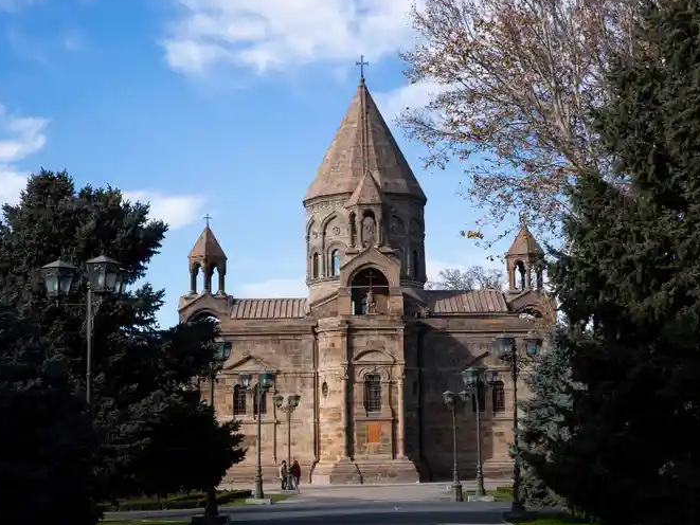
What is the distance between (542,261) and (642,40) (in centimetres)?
360

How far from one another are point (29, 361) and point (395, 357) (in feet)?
105

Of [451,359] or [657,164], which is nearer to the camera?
[657,164]

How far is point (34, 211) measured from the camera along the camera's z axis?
24.3 meters

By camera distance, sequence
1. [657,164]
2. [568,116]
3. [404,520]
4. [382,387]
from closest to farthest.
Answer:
[657,164] → [568,116] → [404,520] → [382,387]

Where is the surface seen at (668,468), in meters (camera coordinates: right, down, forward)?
(3.88, 2.51, 13.87)

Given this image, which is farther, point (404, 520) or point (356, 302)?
point (356, 302)

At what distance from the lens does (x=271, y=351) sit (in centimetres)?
5107

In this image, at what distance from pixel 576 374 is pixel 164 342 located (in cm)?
1111

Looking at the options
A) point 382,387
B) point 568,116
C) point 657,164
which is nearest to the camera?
point 657,164

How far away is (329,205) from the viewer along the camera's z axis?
5292cm

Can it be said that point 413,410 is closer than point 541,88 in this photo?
No

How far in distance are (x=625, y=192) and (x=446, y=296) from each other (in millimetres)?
37927

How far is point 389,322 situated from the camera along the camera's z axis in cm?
4781

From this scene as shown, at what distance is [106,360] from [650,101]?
12576 millimetres

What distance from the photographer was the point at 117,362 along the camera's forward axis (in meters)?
23.5

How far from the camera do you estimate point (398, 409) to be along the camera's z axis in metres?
47.3

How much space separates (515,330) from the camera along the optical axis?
1985 inches

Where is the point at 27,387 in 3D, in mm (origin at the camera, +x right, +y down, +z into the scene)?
(-4437, 1724, 15846)

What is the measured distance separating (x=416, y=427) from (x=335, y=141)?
48.3 ft

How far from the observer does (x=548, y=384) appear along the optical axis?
25791mm

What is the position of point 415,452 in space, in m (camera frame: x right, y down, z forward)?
(2.79, 8.09, 48.70)

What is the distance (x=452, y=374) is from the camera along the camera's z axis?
165 ft
